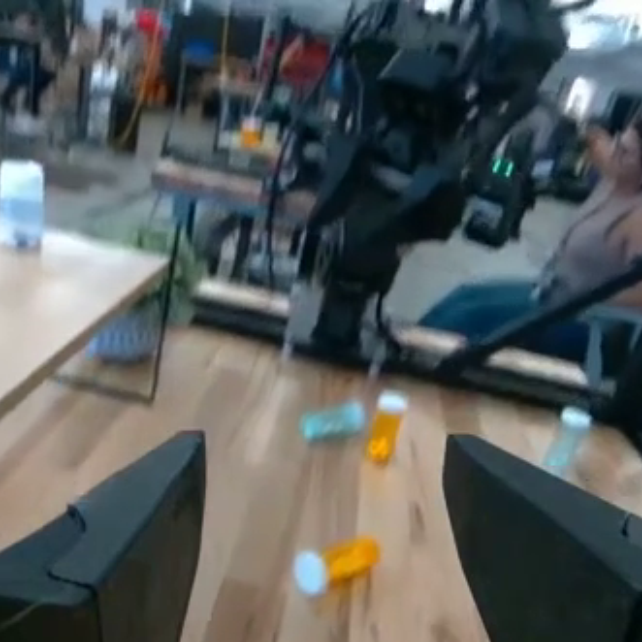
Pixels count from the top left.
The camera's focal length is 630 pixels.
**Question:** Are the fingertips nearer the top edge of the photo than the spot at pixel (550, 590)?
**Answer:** yes

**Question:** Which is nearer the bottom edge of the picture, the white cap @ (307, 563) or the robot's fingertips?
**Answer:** the white cap @ (307, 563)

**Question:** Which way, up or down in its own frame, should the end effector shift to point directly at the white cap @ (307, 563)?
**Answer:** down

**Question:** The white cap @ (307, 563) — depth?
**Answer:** 425 mm

